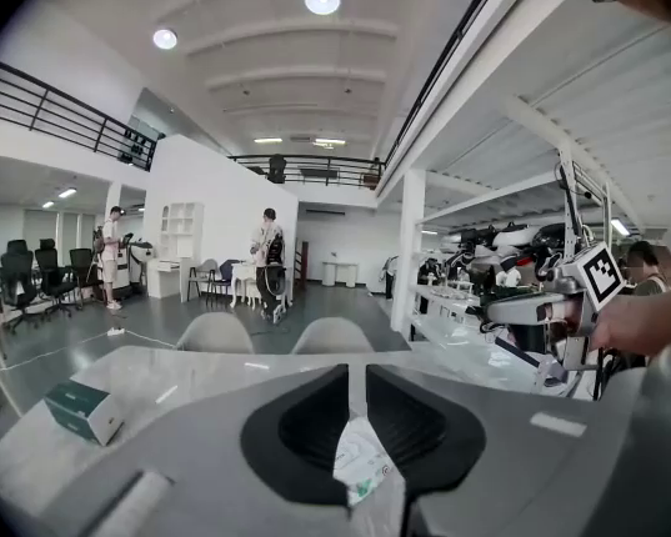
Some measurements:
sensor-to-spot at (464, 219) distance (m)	1.81
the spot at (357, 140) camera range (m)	6.62
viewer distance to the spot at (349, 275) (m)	5.79
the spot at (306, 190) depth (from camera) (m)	4.89
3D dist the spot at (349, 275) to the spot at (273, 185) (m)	3.34
